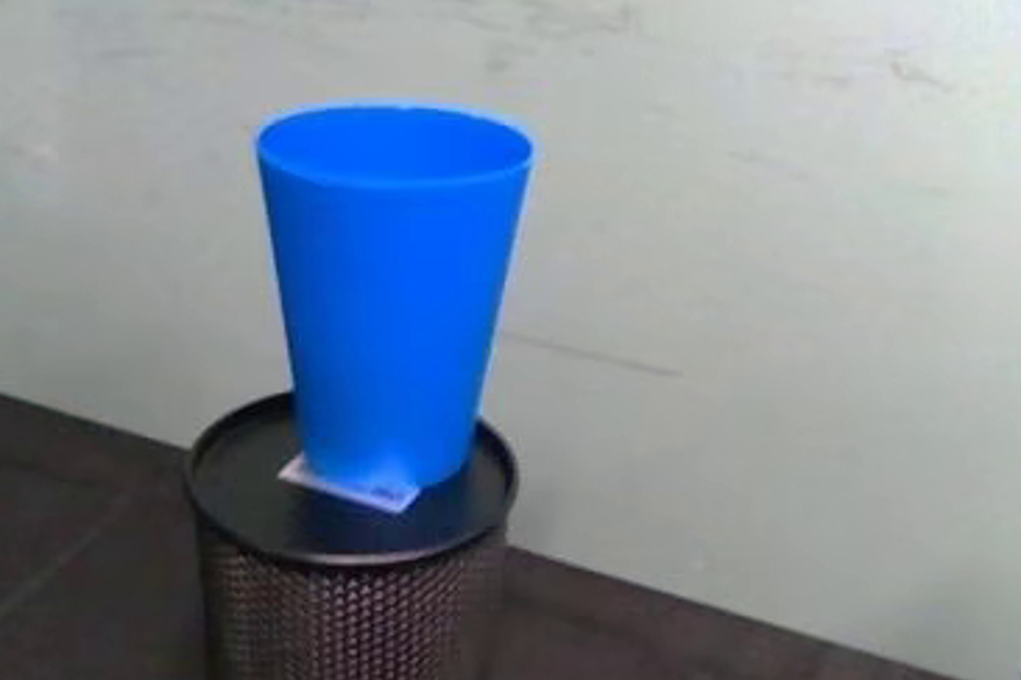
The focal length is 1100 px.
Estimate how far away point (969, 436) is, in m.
0.578
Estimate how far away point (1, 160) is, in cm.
80.0
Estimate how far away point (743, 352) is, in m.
0.612
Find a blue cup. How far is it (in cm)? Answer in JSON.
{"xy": [394, 202], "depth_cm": 22.1}
